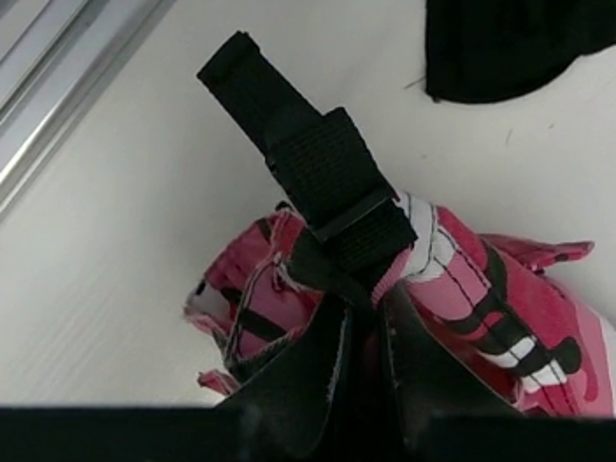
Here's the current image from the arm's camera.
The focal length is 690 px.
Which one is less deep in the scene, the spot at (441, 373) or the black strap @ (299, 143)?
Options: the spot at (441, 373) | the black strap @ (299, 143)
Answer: the spot at (441, 373)
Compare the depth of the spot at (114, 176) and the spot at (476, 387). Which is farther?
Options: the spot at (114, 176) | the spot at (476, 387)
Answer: the spot at (114, 176)
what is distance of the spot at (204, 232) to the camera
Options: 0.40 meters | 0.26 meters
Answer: 0.40 meters
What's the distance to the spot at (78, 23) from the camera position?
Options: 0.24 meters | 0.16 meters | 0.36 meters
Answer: 0.36 meters
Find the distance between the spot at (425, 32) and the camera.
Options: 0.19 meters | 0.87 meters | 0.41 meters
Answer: 0.41 meters
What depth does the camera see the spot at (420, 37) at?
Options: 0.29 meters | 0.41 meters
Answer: 0.41 meters
